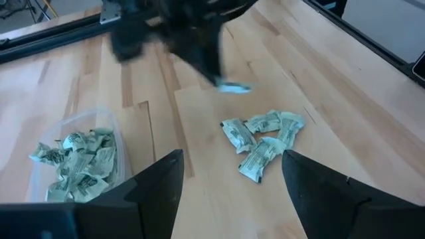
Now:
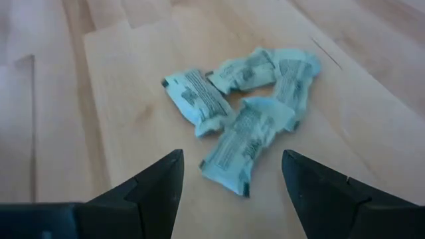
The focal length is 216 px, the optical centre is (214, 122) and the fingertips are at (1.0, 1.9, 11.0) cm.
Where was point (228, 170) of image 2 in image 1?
[252, 170]
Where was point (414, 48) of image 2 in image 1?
[358, 116]
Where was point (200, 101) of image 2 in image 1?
[240, 136]
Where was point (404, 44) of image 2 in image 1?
[354, 113]
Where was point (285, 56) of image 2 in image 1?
[285, 116]
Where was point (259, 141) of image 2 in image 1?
[267, 158]
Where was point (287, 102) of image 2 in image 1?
[283, 140]
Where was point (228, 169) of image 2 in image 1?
[252, 169]
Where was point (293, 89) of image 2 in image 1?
[287, 134]
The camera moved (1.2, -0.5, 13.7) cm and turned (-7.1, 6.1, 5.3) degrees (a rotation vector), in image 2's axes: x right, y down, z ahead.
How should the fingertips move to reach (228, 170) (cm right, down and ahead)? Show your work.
In image 1: (252, 170)
Lens distortion: small
Without the rotation = (252, 170) rotated by (7.1, -6.1, -5.3) degrees = (231, 140)
Parallax in y = 140 - 170 = -30 px
Pixels from centre = 140 - 122 = 18 px
Depth = (focal length · move down - pixels from centre · move ahead) / parallax = (216 · (-0.5) - 18 · 13.7) / (-30) = (-108 - 246.6) / (-30) = -354.6 / (-30) = 11.8 cm
Right of the camera = (x - centre x) · depth / focal length = (228 - 214) · 11.8 / 216 = 0.8 cm
Down from the camera = (y - centre y) · depth / focal length = (170 - 122) · 11.8 / 216 = 2.6 cm
Offset = (right, down, depth) - fingertips = (0.8, 2.6, 11.8) - (1.0, 1.9, 11.0) = (-0.2, 0.7, 0.8) cm
Between the fingers? maybe
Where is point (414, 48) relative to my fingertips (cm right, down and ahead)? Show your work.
In image 1: (358, 116)
Lens distortion: small
Without the rotation = (358, 116) rotated by (7.1, -6.1, -5.3) degrees = (326, 79)
Parallax in x = 326 - 414 = -88 px
Pixels from centre = 326 - 214 = 112 px
Depth = (focal length · move right - pixels from centre · move ahead) / parallax = (216 · 1.2 - 112 · 13.7) / (-88) = (259.2 - 1534.4) / (-88) = -1275.2 / (-88) = 14.5 cm
Right of the camera ≈ 13.6 cm
Down from the camera ≈ -5.0 cm
Offset = (right, down, depth) - fingertips = (13.6, -5.0, 14.5) - (1.0, 1.9, 11.0) = (12.6, -6.9, 3.5) cm
Between the fingers? no
